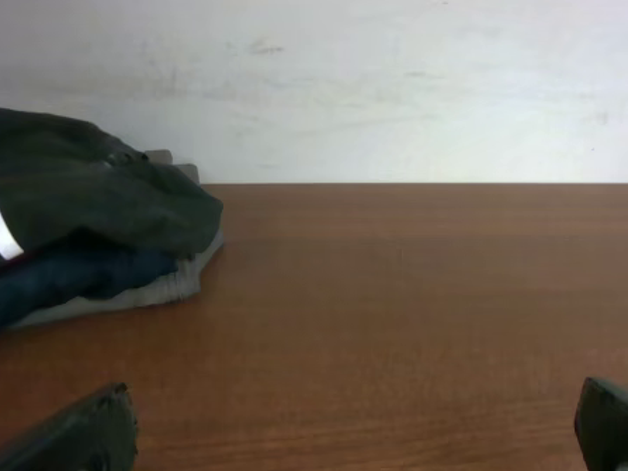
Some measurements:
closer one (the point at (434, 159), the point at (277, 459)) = point at (277, 459)
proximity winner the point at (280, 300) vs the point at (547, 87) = point at (280, 300)
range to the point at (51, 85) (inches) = 23
